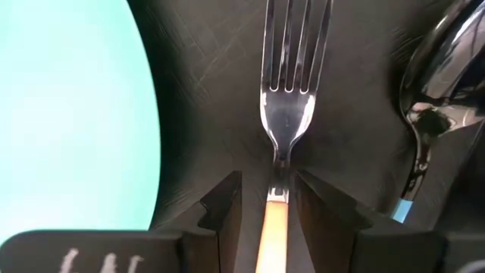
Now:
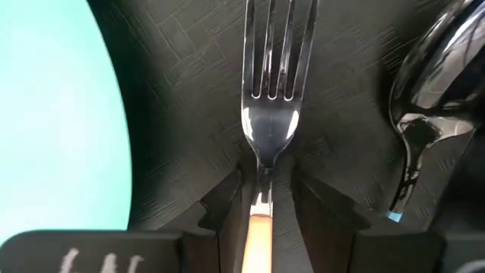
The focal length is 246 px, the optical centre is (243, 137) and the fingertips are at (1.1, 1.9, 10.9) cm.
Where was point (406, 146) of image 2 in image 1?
[416, 137]
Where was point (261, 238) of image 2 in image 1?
[277, 226]
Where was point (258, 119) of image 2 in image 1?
[276, 110]
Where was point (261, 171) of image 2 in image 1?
[277, 162]
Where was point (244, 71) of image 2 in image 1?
[263, 64]
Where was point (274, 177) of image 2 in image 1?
[289, 166]
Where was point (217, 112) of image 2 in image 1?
[238, 105]
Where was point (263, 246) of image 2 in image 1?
[279, 234]
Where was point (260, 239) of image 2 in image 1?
[276, 227]
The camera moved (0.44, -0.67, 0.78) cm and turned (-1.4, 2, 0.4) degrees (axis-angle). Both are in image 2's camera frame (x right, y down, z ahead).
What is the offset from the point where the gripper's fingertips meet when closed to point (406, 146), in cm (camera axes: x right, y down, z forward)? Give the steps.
In image 1: (416, 137)
Lens distortion: small
Corrected for the turn = (416, 137) rotated by (1.4, -2, -0.4) degrees = (404, 130)
Parallax in y = 130 - 146 = -16 px
Pixels from centre = 130 - 137 = -7 px
Depth = (focal length * move down - pixels from centre * move ahead) / parallax = (246 * (-0.67) - (-7) * 0.78) / (-16) = (-164.82 - (-5.46)) / (-16) = -159.36 / (-16) = 10.0 cm
Right of the camera = (x - centre x) * depth / focal length = (406 - 243) * 10.0 / 246 = 6.6 cm
Down from the camera = (y - centre y) * depth / focal length = (146 - 137) * 10.0 / 246 = 0.4 cm
Offset = (right, down, depth) - fingertips = (6.6, 0.4, 10.0) - (1.1, 1.9, 10.9) = (5.5, -1.5, -0.9) cm
Is that point where the fingertips would close? no
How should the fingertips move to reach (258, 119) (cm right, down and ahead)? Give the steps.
In image 1: (276, 110)
Lens distortion: small
Corrected for the turn = (276, 110) rotated by (1.4, -2, -0.4) degrees = (267, 104)
Parallax in y = 104 - 119 = -15 px
Pixels from centre = 104 - 137 = -33 px
Depth = (focal length * move down - pixels from centre * move ahead) / parallax = (246 * (-0.67) - (-33) * 0.78) / (-15) = (-164.82 - (-25.74)) / (-15) = -139.08 / (-15) = 9.3 cm
Right of the camera = (x - centre x) * depth / focal length = (258 - 243) * 9.3 / 246 = 0.6 cm
Down from the camera = (y - centre y) * depth / focal length = (119 - 137) * 9.3 / 246 = -0.7 cm
Offset = (right, down, depth) - fingertips = (0.6, -0.7, 9.3) - (1.1, 1.9, 10.9) = (-0.5, -2.6, -1.6) cm
Is that point where the fingertips would close? no
